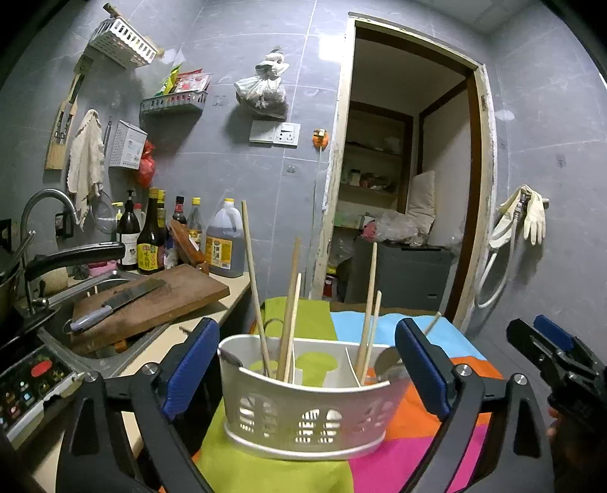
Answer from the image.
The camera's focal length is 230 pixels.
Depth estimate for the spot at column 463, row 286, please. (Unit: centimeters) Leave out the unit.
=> 90.7
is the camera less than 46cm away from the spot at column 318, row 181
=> No
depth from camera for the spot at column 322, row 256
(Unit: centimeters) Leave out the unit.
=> 82.9
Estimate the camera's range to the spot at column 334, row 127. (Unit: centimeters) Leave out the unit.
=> 73.8
